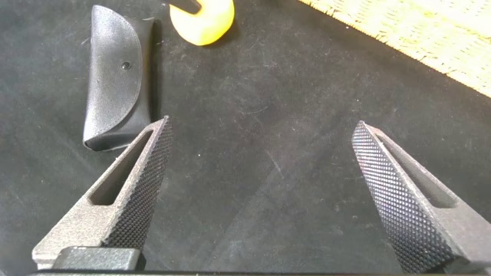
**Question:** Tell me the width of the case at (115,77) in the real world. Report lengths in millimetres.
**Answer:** That'd be about 64 mm.

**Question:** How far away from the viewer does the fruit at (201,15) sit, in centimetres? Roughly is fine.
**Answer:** Estimated at 27 cm.

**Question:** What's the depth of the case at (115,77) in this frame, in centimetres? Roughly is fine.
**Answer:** Estimated at 28 cm.

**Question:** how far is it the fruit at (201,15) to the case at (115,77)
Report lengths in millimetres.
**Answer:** About 116 mm apart.

